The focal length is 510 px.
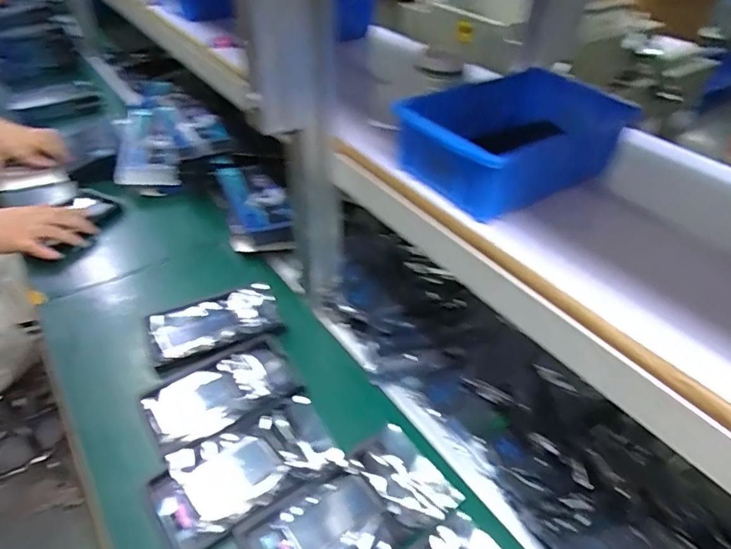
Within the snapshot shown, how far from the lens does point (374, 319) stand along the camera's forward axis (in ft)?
2.018

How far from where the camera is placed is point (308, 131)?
0.502 m

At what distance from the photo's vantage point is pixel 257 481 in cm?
47.5

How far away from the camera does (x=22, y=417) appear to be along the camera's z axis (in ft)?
4.028

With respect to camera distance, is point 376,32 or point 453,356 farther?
point 376,32

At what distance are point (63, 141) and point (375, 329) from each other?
2.230ft

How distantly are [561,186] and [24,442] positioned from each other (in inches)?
52.38

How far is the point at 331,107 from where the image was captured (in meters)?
0.501

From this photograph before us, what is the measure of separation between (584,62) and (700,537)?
1.210 metres

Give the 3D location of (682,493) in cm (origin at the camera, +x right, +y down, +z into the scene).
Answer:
(27.6, 19.0, 44.0)

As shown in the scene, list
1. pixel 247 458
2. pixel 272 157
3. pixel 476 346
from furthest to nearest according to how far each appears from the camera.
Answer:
1. pixel 272 157
2. pixel 476 346
3. pixel 247 458

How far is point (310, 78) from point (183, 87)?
60.2 centimetres

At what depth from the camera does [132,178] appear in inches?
32.94

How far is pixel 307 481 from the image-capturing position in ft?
1.558

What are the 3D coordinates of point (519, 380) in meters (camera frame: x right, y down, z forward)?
(0.165, 0.113, 0.541)

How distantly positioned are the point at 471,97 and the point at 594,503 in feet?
1.261

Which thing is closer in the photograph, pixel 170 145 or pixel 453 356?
pixel 453 356

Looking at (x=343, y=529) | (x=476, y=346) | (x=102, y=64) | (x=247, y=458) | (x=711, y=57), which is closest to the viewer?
(x=343, y=529)

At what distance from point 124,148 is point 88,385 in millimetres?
473

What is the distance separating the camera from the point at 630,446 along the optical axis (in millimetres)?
455

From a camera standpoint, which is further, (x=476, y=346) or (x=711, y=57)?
(x=711, y=57)

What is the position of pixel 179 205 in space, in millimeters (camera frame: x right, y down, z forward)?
(-305, -114, 830)

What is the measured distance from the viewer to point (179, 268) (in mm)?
715
